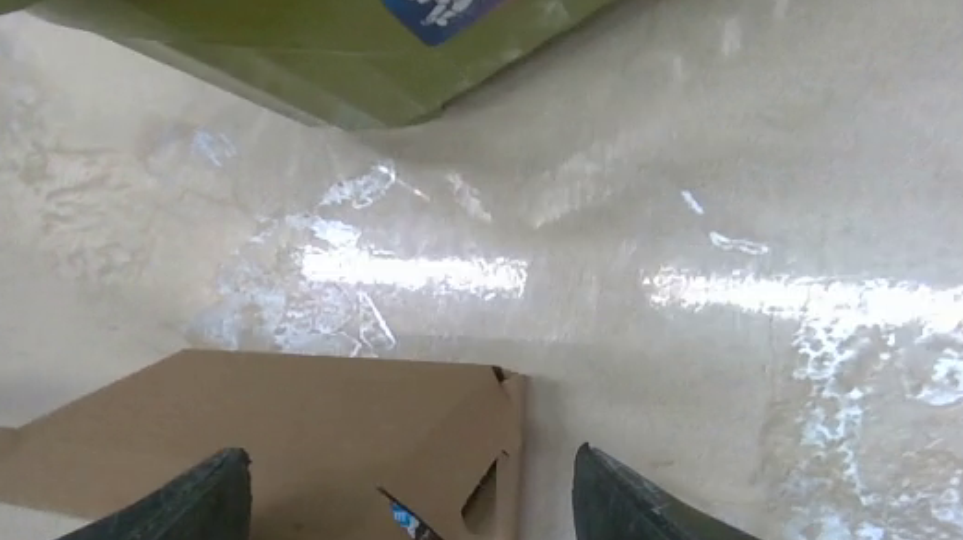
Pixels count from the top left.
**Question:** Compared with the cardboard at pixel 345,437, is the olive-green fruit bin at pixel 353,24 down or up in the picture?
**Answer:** Up

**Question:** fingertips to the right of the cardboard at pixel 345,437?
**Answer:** Yes

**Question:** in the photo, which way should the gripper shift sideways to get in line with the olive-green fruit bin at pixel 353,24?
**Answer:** Left

